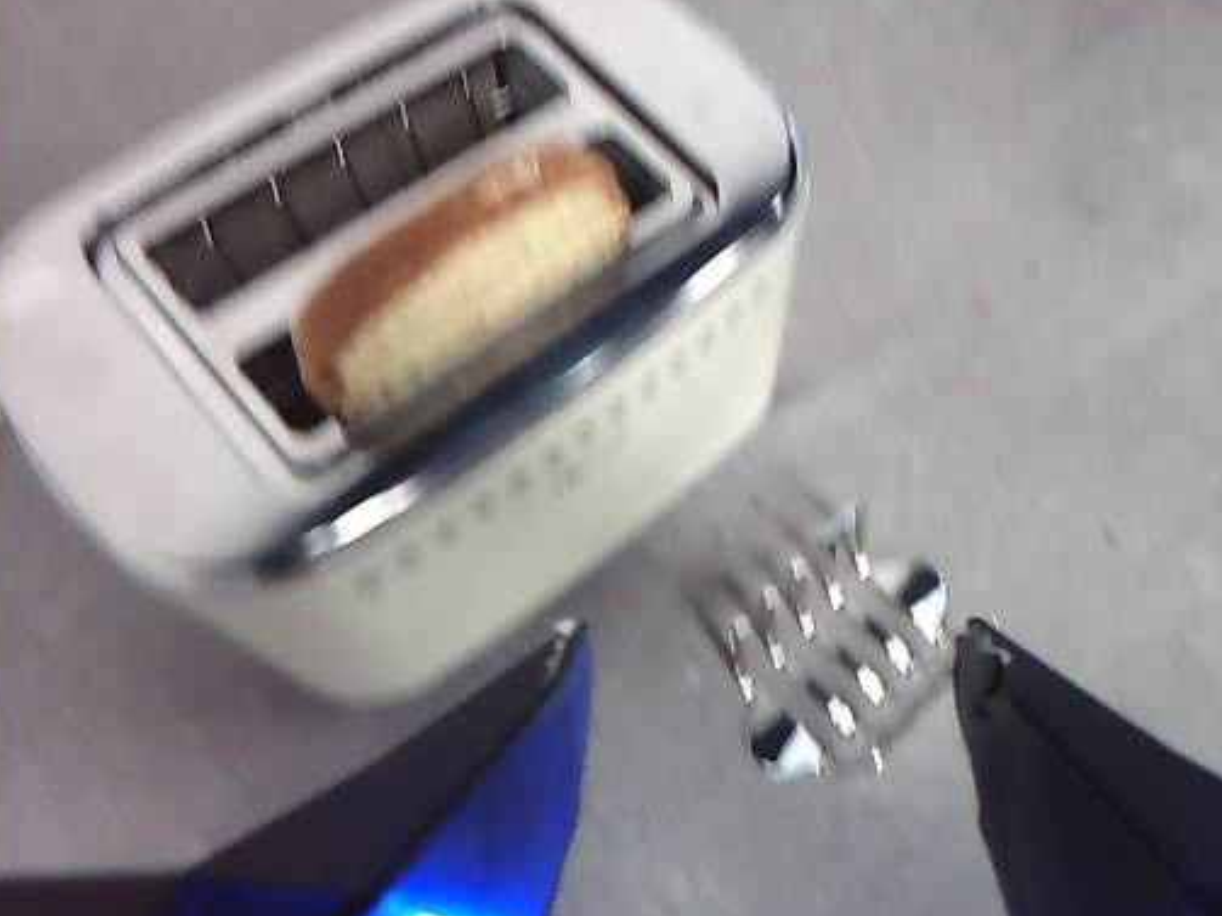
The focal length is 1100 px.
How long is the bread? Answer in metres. Approx. 0.107 metres
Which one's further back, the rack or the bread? The rack
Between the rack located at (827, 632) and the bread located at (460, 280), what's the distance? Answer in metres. Approx. 0.251 metres
